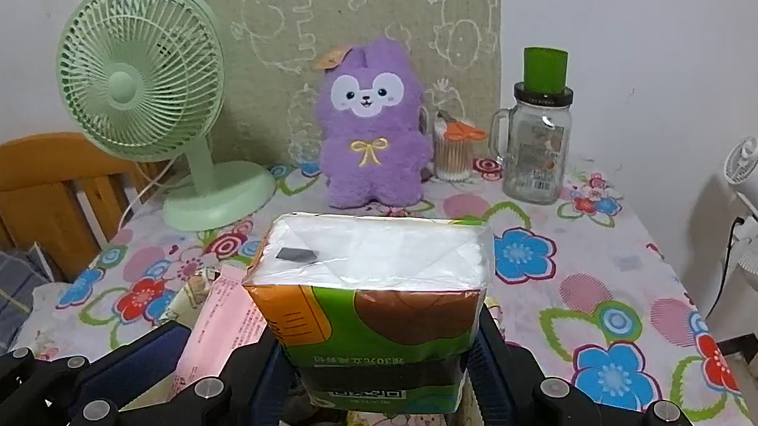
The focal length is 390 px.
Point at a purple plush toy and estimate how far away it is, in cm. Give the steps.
Location: (372, 127)
Edges: (323, 129), (421, 120)
Span in pixels = √((421 - 323)² + (129 - 120)²) = 98 px
True span ≈ 12.3 cm
Depth = focal length · true span / span in pixels = 390 · 12.3 / 98 = 48.9 cm
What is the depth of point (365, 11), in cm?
48.8
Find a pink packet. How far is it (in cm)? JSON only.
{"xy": [222, 337], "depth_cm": 13.1}
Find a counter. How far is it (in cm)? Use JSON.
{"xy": [608, 286], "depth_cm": 32.9}
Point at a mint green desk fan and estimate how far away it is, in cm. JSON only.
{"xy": [148, 95], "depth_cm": 33.4}
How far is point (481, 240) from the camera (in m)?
0.085
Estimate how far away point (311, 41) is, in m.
0.515
